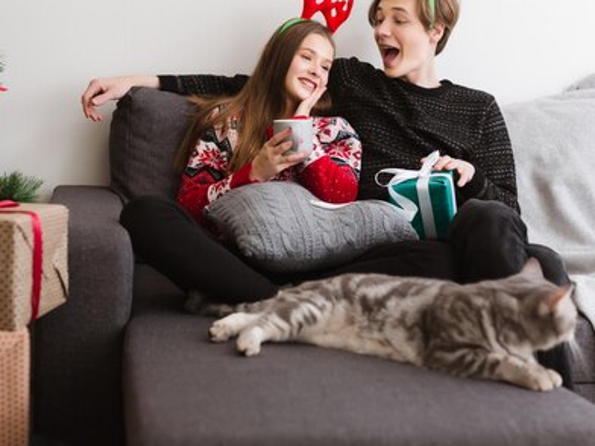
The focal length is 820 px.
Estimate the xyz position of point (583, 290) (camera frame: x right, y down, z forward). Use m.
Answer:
(0.66, 0.15, 1.90)

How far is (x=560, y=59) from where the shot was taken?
2715 millimetres

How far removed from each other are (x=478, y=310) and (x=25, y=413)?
0.81m

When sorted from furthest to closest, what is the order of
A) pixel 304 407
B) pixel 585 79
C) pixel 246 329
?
pixel 585 79 → pixel 246 329 → pixel 304 407

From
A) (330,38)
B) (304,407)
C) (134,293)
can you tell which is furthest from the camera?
(330,38)

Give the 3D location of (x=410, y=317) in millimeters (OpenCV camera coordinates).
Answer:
(209, 175, 1527)

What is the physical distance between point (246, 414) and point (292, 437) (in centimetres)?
8

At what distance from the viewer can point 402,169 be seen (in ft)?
7.33

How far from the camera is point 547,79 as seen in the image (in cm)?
271

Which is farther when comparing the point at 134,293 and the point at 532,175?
the point at 532,175

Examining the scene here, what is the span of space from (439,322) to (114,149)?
3.75 feet

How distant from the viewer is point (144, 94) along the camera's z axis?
222 centimetres

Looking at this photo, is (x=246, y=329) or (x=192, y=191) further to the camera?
(x=192, y=191)

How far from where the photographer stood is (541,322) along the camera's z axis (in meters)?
1.42

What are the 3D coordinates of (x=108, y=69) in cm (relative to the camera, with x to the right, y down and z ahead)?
(-55, -45, 239)

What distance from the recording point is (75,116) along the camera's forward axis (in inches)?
94.1

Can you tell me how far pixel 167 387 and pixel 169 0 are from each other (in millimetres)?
1447

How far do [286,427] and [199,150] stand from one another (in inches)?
45.0

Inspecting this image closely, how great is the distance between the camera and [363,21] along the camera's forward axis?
2.55 m

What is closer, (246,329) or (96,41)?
(246,329)

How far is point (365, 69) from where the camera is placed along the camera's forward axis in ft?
7.92

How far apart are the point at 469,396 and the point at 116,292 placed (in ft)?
2.42

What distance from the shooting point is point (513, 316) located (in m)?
1.44
